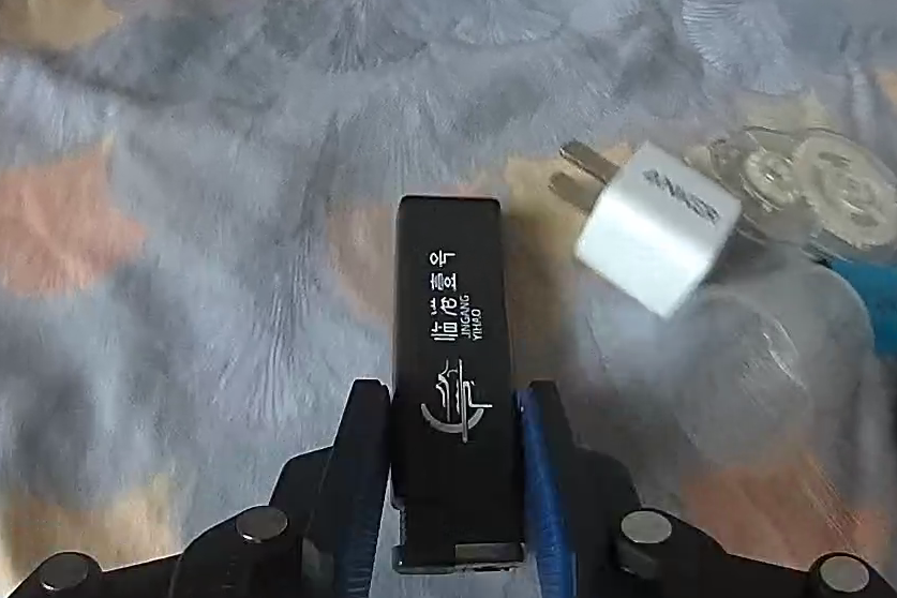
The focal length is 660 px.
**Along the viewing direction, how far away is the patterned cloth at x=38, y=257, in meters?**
0.136 meters

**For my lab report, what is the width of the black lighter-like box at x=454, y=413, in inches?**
0.8 inches

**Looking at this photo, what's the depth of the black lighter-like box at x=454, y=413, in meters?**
0.114 meters

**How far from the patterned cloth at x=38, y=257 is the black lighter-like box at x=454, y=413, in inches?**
4.2 inches

